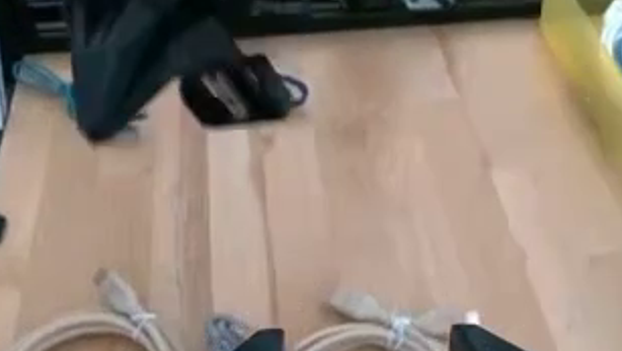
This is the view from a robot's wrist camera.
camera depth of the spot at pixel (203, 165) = 56.6 centimetres
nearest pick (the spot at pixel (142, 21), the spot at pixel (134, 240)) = the spot at pixel (142, 21)
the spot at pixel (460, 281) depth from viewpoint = 48.2 centimetres
